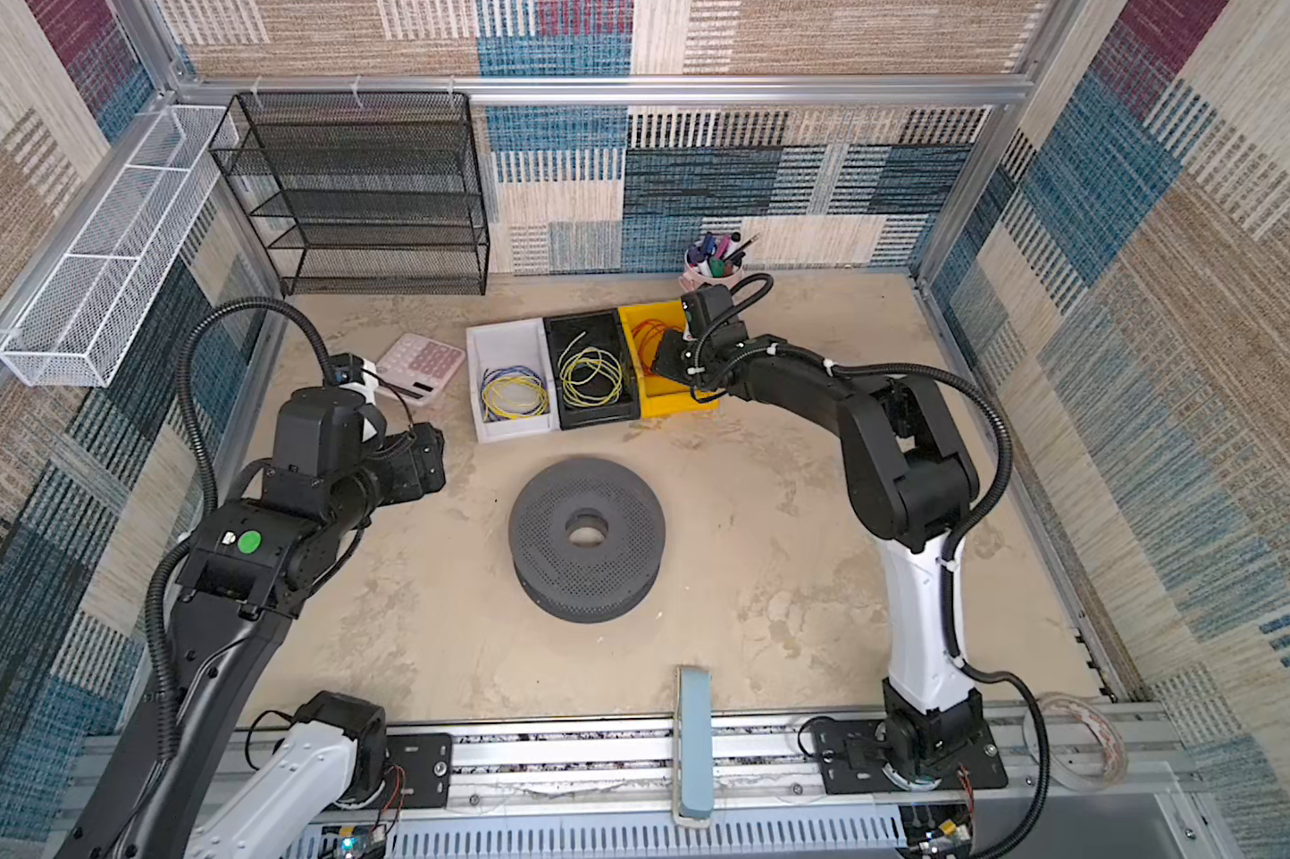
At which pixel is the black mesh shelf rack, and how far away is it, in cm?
(373, 193), 112.5 cm
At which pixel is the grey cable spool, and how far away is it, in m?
(579, 585), 0.809 m
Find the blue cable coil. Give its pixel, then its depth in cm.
(522, 393), 101.6 cm
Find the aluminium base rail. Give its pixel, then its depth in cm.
(585, 787), 73.7 cm
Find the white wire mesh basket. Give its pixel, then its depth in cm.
(82, 323), 71.6 cm
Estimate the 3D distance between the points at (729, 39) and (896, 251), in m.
0.55
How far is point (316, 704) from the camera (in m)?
0.66
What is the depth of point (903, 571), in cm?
61.0
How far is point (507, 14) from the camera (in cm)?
90.7
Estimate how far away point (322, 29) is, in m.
0.91
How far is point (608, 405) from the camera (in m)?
1.03
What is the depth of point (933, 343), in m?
1.15
